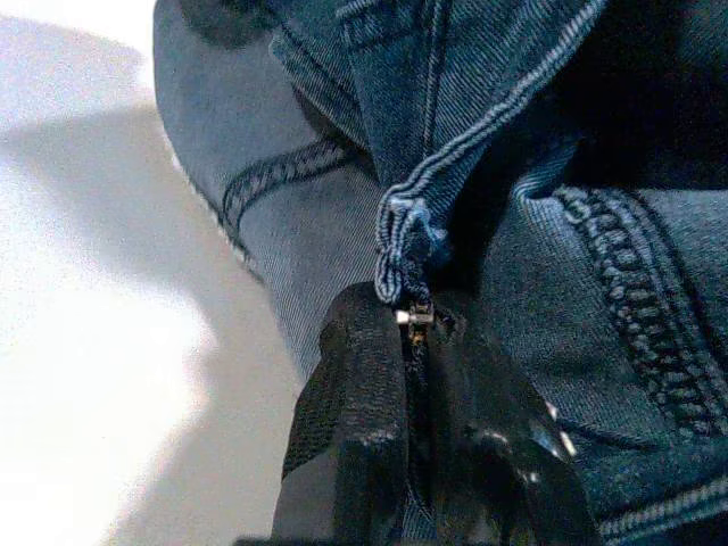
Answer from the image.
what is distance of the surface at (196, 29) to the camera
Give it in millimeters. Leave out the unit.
158
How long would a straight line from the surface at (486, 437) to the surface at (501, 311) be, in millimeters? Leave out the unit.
43
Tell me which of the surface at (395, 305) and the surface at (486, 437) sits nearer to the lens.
surface at (486, 437)
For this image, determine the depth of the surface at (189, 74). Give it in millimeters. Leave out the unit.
161
